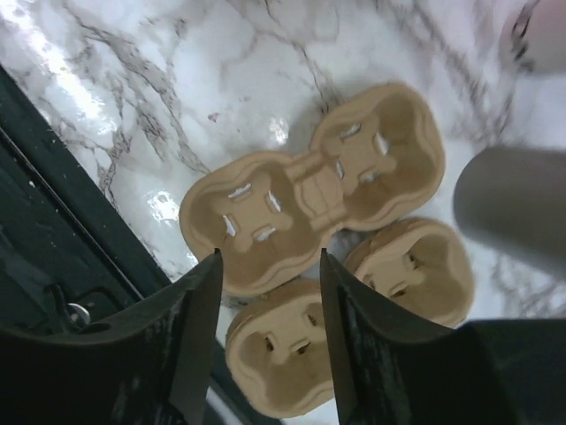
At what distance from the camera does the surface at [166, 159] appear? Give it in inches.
11.1 inches

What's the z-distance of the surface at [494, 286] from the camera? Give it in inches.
15.1 inches

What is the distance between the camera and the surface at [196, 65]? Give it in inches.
10.6 inches

